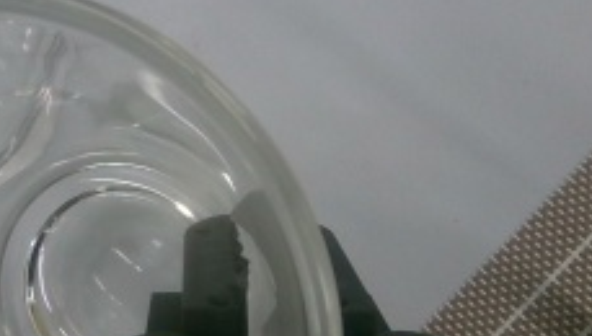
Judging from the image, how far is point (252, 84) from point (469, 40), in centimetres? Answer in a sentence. distance from point (252, 84) to point (469, 40) is roughly 5.7 cm
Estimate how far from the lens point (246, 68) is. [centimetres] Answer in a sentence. The camera is separated from point (246, 68) by 15.6 cm.
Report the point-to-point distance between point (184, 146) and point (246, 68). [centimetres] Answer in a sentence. The distance separating point (184, 146) and point (246, 68) is roughly 3.1 cm.
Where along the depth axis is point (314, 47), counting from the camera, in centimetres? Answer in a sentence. The camera depth at point (314, 47) is 15.8 cm.
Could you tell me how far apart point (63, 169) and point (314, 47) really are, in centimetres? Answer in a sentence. Going straight from point (63, 169) to point (314, 47) covers 7.5 cm.
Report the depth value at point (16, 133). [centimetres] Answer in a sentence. In camera coordinates, point (16, 133) has a depth of 14.2 cm.
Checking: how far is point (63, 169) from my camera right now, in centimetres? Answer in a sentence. The distance between the lens and point (63, 169) is 14.0 cm.
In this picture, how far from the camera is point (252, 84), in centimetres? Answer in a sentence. The distance from the camera to point (252, 84) is 15.5 cm.
